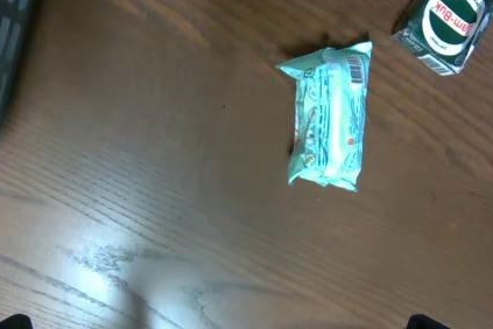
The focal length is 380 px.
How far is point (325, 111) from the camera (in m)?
0.307
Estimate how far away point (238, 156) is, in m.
0.344
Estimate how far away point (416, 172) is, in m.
0.360
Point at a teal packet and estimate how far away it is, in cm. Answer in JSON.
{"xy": [330, 72], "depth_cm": 29.9}
